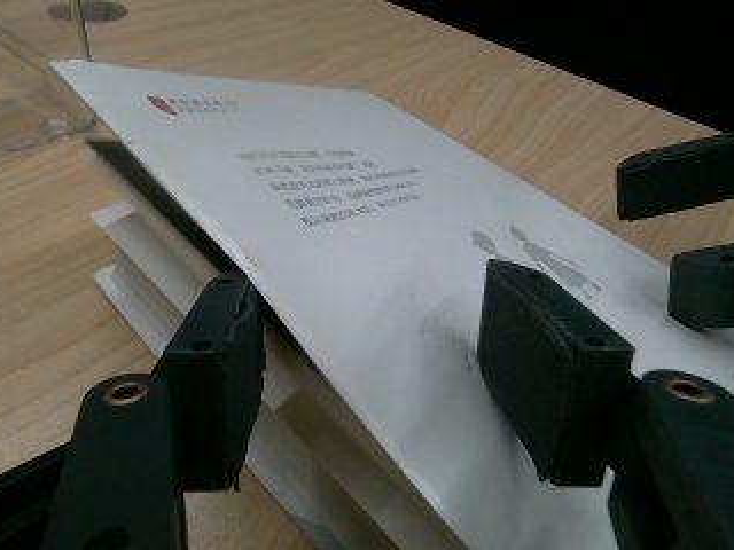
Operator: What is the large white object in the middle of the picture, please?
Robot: A book with its cover raised.
Operator: From where the camera sits, does pixel (556, 438) lie nearer than pixel (475, 193)?
Robot: Yes
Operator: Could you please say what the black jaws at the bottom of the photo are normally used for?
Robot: Gripping and holding objects.
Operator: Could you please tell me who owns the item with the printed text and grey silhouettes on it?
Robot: I'm afraid the photo doesn't show who owns it.
Operator: quick q: the lifted cover @ (377, 207) farther from cam than pixel (613, 347)?
Robot: Yes
Operator: Depth reading at pixel (138, 289)?
Robot: ~158 millimetres
Operator: I need to know: is pixel (214, 498) over 200 millimetres from the camera?
Robot: No
